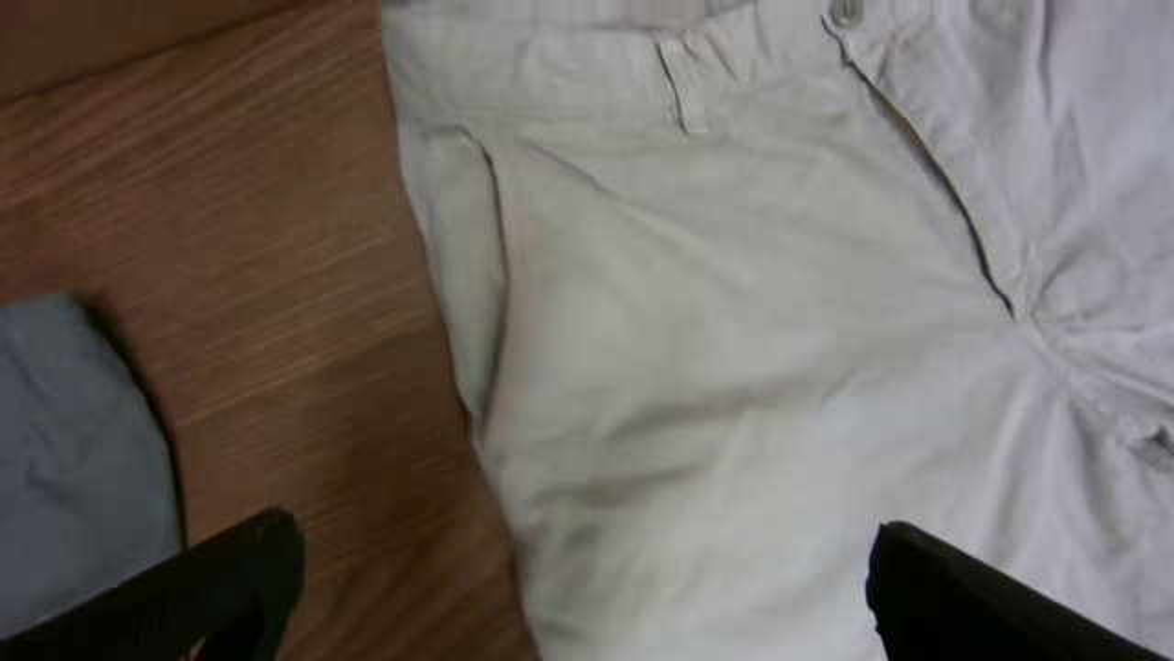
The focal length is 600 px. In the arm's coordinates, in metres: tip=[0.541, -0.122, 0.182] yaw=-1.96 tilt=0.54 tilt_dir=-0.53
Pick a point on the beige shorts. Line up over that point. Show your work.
Beige shorts: pixel (797, 213)
Spot straight below the gripper: (554, 435)
Offset right in the image ≈ 0.118 m
Offset up in the image ≈ 0.109 m
Image right, in the arm's axes = (cos(yaw), sin(yaw)) = (cos(-1.96), sin(-1.96)) = (-0.379, -0.925)
Image up, in the arm's axes = (-sin(yaw), cos(yaw)) = (0.925, -0.379)
Move = offset right × image right + offset up × image up = 0.118 × (-0.379, -0.925) + 0.109 × (0.925, -0.379) = (0.056, -0.150) m
Target = tip + move = (0.541, -0.122) + (0.056, -0.150) = (0.597, -0.272) m
Length of the move = √(0.056² + (-0.150)²) = 0.160 m
Lined up already (within 0.02 m)? 0.160 ≥ 0.02, so no
